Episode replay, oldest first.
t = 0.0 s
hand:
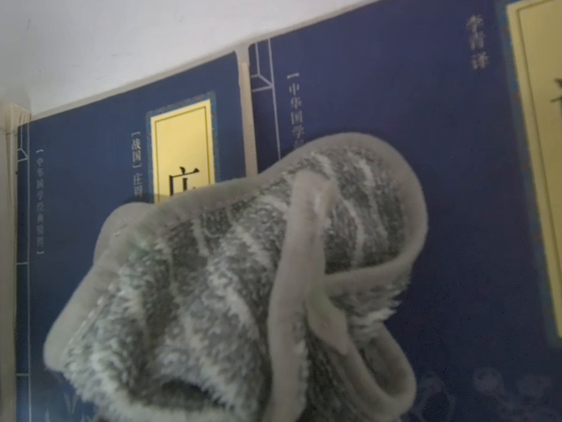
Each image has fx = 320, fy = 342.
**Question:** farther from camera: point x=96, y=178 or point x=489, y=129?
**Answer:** point x=96, y=178

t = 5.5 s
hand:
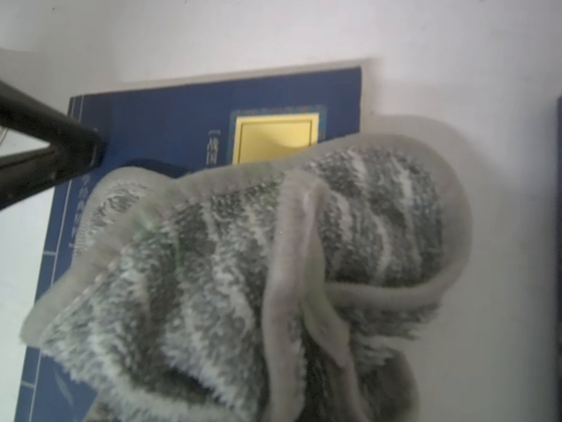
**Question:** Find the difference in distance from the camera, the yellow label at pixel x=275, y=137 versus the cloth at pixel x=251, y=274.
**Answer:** 1.3 inches

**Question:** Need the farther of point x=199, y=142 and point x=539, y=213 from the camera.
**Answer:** point x=199, y=142

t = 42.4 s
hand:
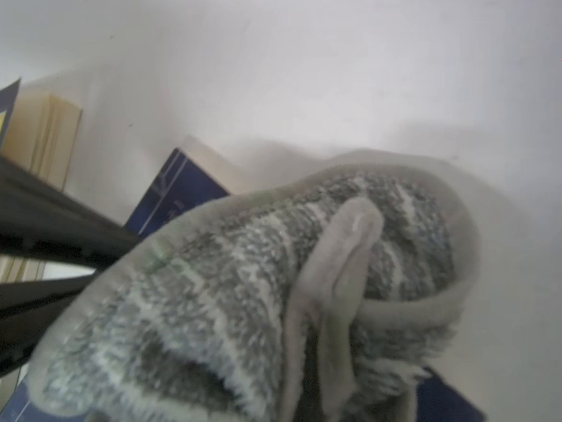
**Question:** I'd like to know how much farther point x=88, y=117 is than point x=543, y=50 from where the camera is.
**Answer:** 2.9 inches

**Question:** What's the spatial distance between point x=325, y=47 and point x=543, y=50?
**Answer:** 2.7 inches

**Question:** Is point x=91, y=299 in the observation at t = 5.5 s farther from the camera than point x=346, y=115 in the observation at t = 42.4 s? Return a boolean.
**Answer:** false

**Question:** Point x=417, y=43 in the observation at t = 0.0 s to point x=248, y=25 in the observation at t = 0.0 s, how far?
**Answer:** 2.8 inches

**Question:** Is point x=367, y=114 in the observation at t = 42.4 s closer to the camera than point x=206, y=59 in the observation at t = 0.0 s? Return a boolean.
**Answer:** true

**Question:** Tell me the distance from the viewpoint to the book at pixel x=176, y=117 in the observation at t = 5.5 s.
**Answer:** 4.8 inches

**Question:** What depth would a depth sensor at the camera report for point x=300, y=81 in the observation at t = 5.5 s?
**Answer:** 4.4 inches

